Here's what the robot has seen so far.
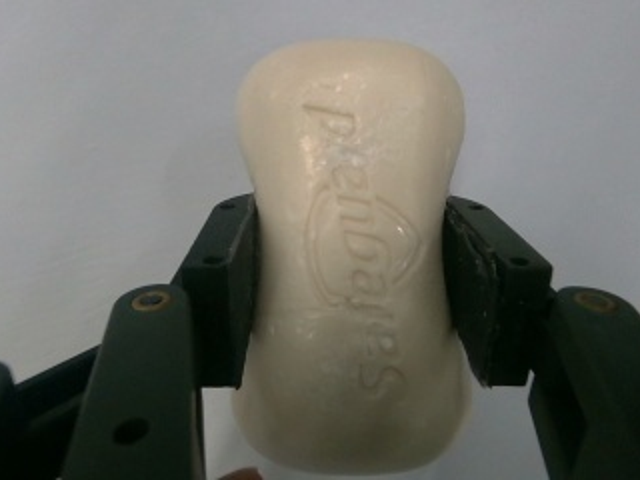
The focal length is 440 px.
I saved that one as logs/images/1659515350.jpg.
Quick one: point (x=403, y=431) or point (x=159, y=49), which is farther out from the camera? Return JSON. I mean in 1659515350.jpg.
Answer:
{"estimate": "point (x=159, y=49)"}
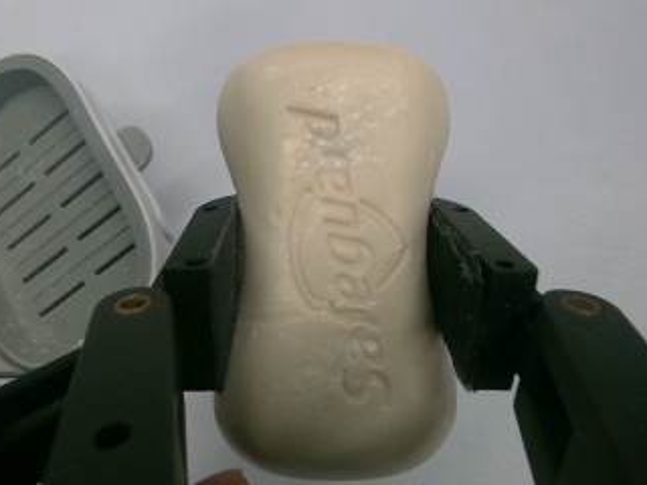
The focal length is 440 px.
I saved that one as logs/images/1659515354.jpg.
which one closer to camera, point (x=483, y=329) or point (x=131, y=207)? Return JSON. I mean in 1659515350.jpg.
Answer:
{"estimate": "point (x=483, y=329)"}
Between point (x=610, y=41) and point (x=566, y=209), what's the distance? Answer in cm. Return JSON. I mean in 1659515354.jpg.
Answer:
{"estimate_cm": 9.4}
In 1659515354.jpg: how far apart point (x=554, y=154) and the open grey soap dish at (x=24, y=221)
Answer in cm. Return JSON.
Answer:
{"estimate_cm": 24.4}
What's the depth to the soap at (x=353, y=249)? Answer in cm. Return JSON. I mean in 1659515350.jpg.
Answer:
{"estimate_cm": 7.8}
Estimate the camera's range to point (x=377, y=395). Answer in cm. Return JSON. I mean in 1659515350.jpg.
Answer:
{"estimate_cm": 7.8}
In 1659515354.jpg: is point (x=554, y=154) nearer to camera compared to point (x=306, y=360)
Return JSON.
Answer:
{"estimate": false}
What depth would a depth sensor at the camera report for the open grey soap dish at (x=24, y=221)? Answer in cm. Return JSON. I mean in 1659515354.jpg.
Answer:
{"estimate_cm": 17.9}
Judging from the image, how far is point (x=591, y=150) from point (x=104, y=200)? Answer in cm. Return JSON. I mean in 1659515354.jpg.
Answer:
{"estimate_cm": 22.5}
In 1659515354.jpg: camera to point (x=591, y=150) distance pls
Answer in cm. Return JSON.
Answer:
{"estimate_cm": 21.9}
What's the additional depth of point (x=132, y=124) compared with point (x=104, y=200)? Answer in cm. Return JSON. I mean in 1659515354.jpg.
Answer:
{"estimate_cm": 4.7}
